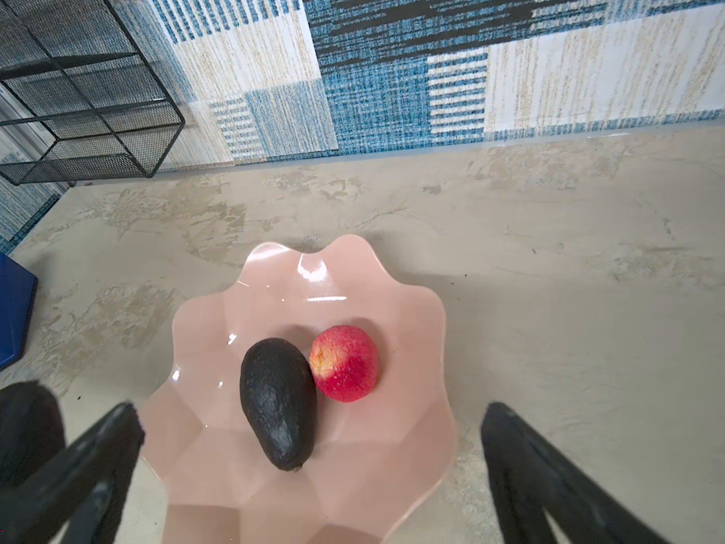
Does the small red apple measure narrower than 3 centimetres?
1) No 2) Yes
1)
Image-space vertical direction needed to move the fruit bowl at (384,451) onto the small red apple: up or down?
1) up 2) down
1)
